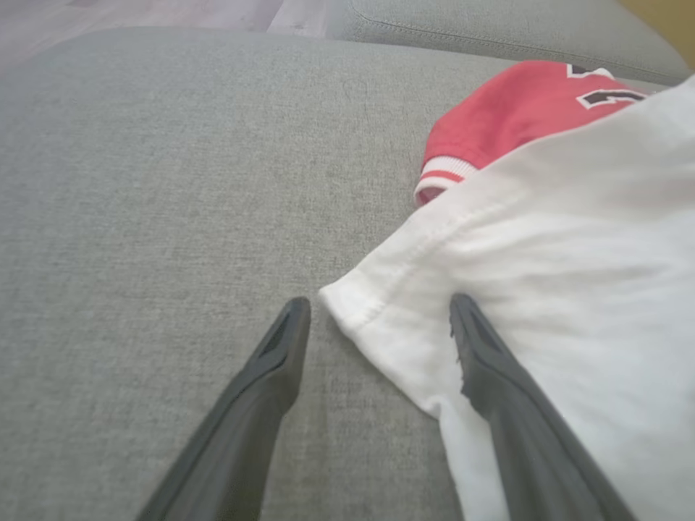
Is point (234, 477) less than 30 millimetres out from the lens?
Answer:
nope
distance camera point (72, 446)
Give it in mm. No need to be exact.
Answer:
~94 millimetres
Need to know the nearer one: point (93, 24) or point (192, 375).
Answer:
point (192, 375)
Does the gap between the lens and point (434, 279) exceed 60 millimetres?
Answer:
yep
